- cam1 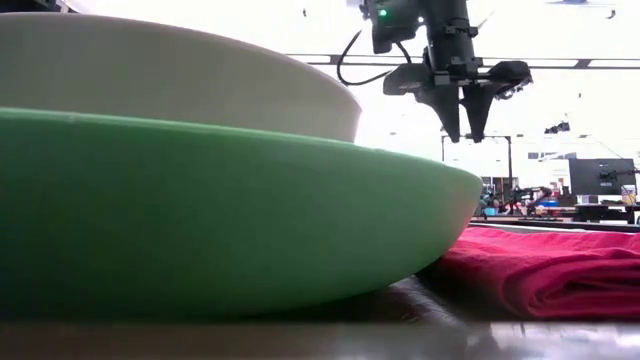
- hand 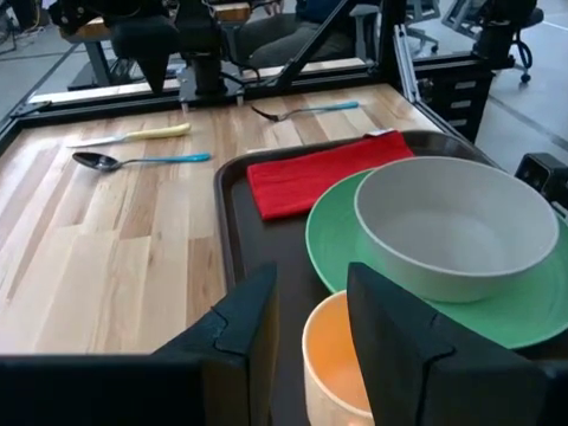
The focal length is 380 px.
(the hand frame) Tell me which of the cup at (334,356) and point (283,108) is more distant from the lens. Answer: Point (283,108)
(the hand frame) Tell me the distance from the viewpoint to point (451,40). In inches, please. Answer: 118.4 inches
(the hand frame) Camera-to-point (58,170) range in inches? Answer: 23.4 inches
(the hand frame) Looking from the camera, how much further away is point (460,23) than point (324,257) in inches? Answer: 89.9 inches
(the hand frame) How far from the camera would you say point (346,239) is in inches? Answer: 16.2 inches
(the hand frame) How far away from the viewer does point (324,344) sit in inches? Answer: 10.3 inches
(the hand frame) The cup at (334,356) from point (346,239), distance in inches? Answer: 6.2 inches
